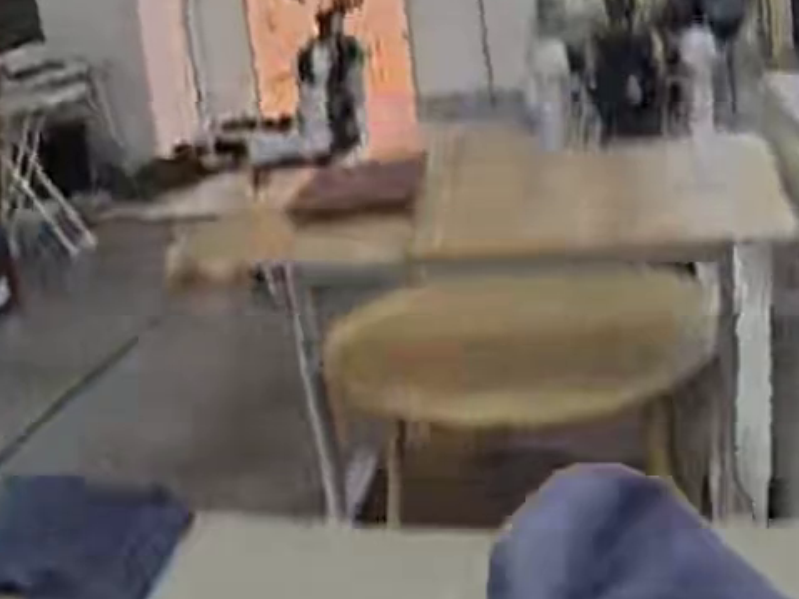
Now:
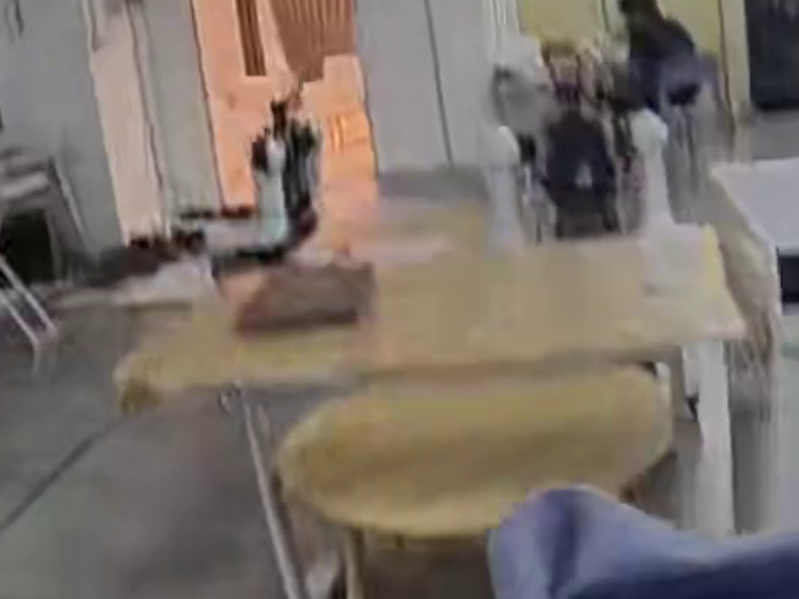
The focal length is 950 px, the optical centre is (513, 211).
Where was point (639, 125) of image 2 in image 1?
[691, 41]
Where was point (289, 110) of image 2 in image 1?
[333, 21]
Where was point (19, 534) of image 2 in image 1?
[56, 431]
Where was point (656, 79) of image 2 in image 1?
[700, 8]
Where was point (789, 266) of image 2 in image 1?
out of view
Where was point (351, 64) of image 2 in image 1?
out of view
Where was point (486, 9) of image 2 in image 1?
out of view
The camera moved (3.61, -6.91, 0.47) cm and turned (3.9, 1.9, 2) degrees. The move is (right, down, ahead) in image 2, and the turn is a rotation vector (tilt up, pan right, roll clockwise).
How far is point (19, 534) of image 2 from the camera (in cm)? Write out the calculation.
Match in image 1: (56, 431)
Lens distortion: too large to triangulate
Depth ≈ 231.2 cm
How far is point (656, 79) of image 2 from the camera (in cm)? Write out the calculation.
Match in image 1: (700, 8)
Lens distortion: small
Without the rotation = (700, 8) rotated by (-3.9, -1.9, -2) degrees = (659, 70)
Parallax in y = 70 - 79 = -9 px, too small to triangulate
Depth ≈ 578.5 cm
